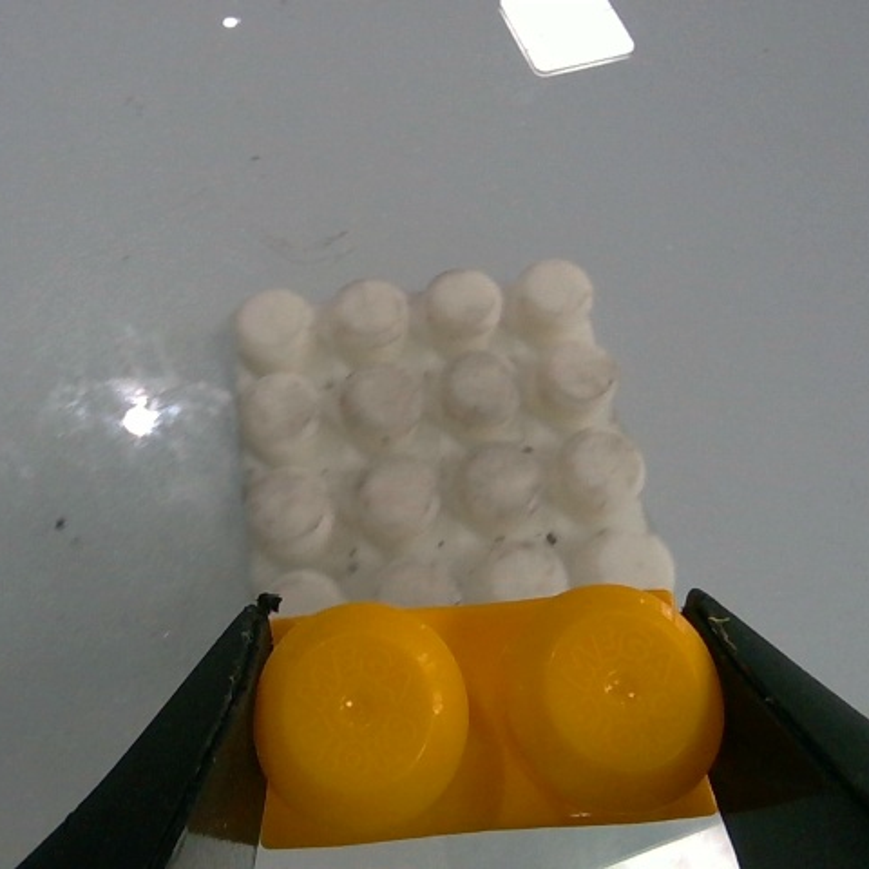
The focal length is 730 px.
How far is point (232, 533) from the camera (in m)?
0.234
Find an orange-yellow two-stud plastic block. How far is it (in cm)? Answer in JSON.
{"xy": [567, 710], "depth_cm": 8.4}
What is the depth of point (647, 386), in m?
0.259
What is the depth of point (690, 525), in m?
0.239
